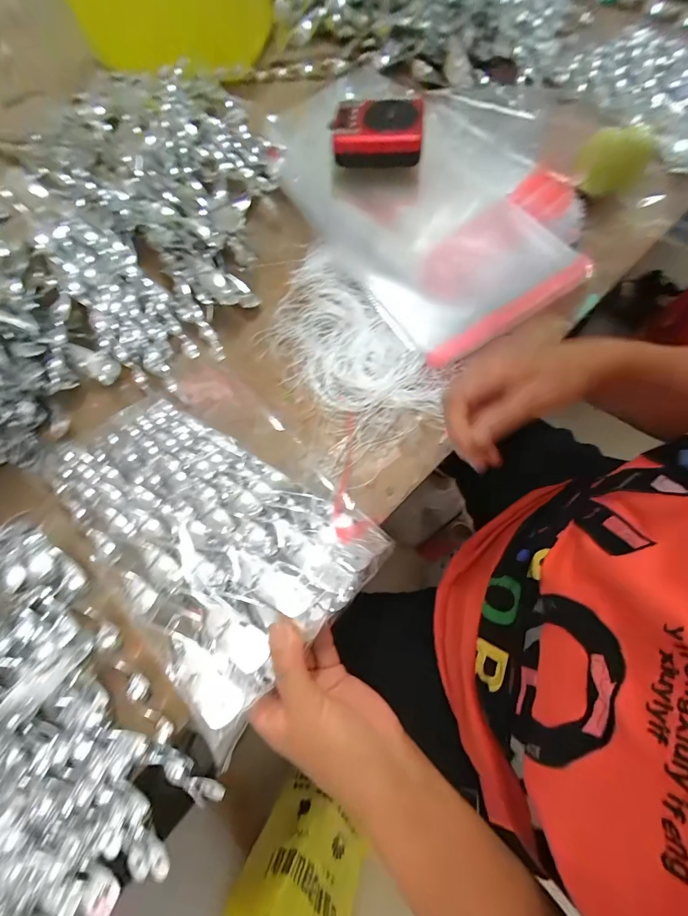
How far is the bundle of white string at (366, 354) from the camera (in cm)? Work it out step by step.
Endpoints: (315, 247), (423, 456)
Physical span: about 26.7 cm
Span in the image = sqrt((423 - 315)^2 + (456 - 247)^2) = 235 px
Focal length: about 380 px
Depth = focal length * physical span / span in the image = 380 * 26.7 / 235 = 43.2 cm
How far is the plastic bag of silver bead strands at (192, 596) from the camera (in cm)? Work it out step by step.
Endpoints: (42, 451), (227, 739)
Physical span: about 30.0 cm
Span in the image = sqrt((227 - 42)^2 + (739 - 451)^2) = 342 px
Depth = focal length * physical span / span in the image = 380 * 30.0 / 342 = 33.3 cm
